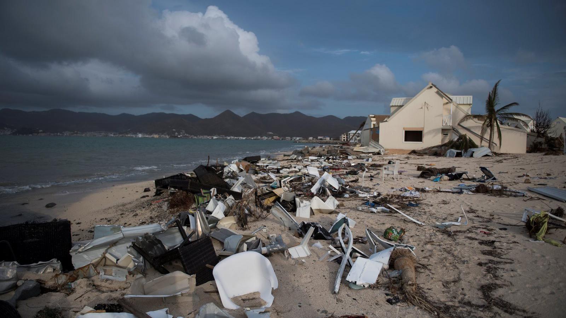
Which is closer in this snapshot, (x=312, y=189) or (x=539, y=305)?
(x=539, y=305)

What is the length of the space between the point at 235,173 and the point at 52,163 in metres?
18.4

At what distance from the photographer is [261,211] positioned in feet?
20.2

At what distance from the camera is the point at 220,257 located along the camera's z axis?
148 inches

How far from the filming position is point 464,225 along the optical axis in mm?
5020

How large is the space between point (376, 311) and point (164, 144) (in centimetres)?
6916

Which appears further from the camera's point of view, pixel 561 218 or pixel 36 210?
pixel 36 210

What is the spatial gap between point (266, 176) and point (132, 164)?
50.5 ft

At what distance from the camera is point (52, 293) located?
3082mm

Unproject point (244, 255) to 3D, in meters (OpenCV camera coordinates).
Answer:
(-0.42, 1.05, 3.00)

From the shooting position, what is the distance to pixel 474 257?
3.85m

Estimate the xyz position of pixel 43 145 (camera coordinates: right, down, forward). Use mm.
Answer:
(-39671, -2254, 45562)

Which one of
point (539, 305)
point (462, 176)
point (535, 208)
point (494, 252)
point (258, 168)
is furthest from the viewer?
point (258, 168)

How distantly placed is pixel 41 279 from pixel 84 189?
10.1m

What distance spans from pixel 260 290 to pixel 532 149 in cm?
2677

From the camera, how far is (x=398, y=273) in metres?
3.44

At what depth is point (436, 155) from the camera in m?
20.2

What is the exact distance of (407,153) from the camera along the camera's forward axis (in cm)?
2298

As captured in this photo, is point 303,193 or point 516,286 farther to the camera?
point 303,193

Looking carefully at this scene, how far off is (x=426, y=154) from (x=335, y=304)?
69.2 feet

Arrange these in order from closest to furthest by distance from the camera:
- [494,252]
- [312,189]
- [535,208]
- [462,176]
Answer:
1. [494,252]
2. [535,208]
3. [312,189]
4. [462,176]

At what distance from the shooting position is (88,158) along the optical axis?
82.4ft

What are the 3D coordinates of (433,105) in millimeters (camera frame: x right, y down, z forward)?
(12298, -4397, 22438)
